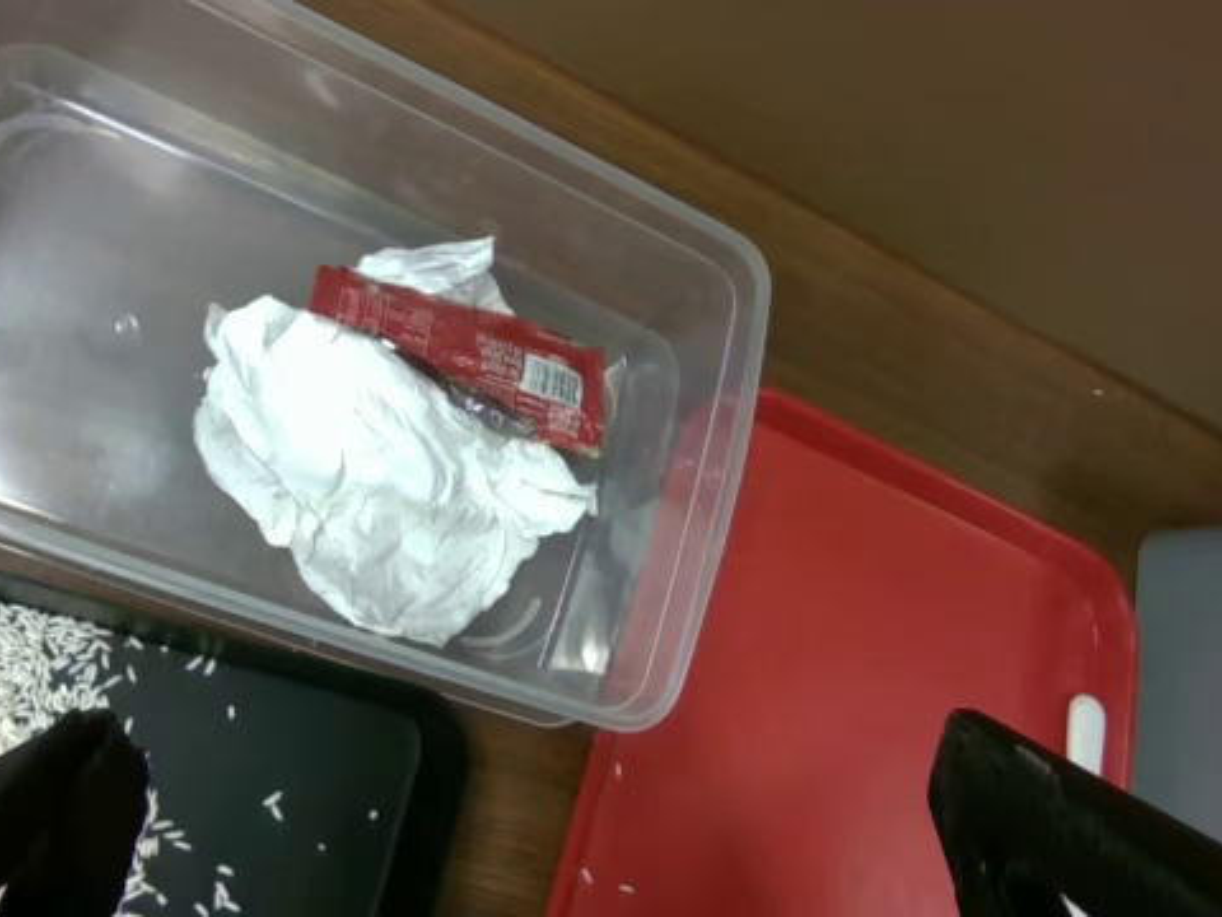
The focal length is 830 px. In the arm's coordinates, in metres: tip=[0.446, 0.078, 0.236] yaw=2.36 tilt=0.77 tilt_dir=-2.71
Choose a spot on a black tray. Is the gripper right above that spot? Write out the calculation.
Black tray: at (342, 737)
Going straight down, the gripper lands at: (330, 699)
Error right in the picture ≈ 0.006 m
Error up in the picture ≈ -0.014 m
Picture right, in the arm's axes = (cos(yaw), sin(yaw)) = (cos(2.36), sin(2.36)) = (-0.710, 0.704)
Picture up, in the arm's axes = (-sin(yaw), cos(yaw)) = (-0.704, -0.710)
Move = error right * picture right + error up * picture up = 0.006 * (-0.710, 0.704) + (-0.014) * (-0.704, -0.710) = (0.006, 0.014) m
Goal = tip + move = (0.446, 0.078) + (0.006, 0.014) = (0.452, 0.092) m
Distance to move = sqrt(0.006^2 + 0.014^2) = 0.015 m
Lined up (within 0.02 m)? 0.015 < 0.02, so yes
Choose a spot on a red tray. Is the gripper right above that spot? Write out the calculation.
Red tray: at (907, 607)
Going straight down, the gripper lands at: (330, 699)
Error right in the picture ≈ 0.284 m
Error up in the picture ≈ 0.044 m
Picture right, in the arm's axes = (cos(yaw), sin(yaw)) = (cos(2.36), sin(2.36)) = (-0.710, 0.704)
Picture up, in the arm's axes = (-sin(yaw), cos(yaw)) = (-0.704, -0.710)
Move = error right * picture right + error up * picture up = 0.284 * (-0.710, 0.704) + 0.044 * (-0.704, -0.710) = (-0.233, 0.169) m
Goal = tip + move = (0.446, 0.078) + (-0.233, 0.169) = (0.213, 0.247) m
Distance to move = sqrt((-0.233)^2 + 0.169^2) = 0.288 m
Lined up (within 0.02 m)? 0.288 >= 0.02, so no
